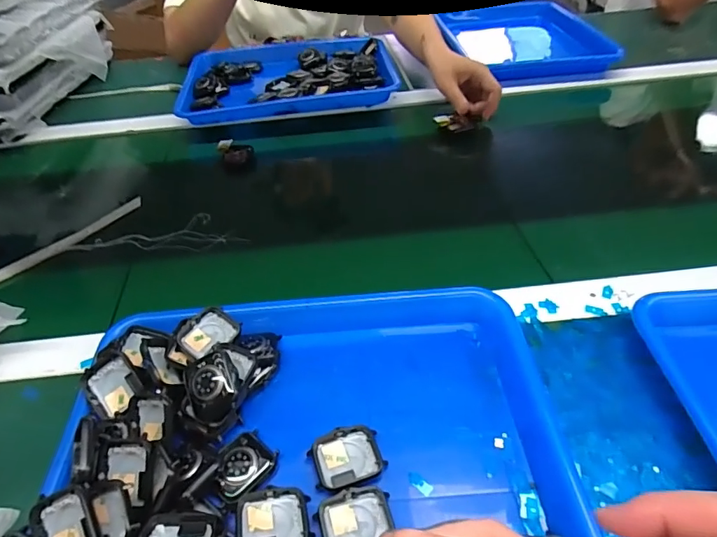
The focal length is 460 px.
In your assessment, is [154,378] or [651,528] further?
[154,378]

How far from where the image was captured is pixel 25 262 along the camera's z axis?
477mm

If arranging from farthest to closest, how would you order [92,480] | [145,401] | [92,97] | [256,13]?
[256,13] → [92,97] → [145,401] → [92,480]

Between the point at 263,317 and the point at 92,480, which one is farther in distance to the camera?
the point at 263,317

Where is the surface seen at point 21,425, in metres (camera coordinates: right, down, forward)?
(-0.255, 0.119, 0.339)

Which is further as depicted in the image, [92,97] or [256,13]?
[256,13]

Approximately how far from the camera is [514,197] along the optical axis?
1.422 m

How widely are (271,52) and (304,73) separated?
0.369ft

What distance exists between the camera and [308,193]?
1.184 m

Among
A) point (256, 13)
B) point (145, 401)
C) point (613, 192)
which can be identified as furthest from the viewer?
point (613, 192)

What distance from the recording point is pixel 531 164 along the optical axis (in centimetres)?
138.3

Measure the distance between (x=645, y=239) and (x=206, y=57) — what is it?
0.701m

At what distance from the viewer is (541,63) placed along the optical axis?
797 mm

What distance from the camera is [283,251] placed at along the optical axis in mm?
674

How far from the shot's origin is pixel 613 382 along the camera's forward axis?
1.191ft

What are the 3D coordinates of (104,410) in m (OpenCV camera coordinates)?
(-0.183, 0.102, 0.325)

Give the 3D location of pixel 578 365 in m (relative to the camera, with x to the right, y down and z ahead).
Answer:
(0.172, 0.076, 0.370)

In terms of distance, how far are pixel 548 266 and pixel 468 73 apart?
0.305 metres

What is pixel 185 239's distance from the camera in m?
0.506

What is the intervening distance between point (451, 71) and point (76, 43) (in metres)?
0.613

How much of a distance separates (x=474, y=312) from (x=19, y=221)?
803mm

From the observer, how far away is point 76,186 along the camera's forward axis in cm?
76.2

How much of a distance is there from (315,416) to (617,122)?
3.806ft
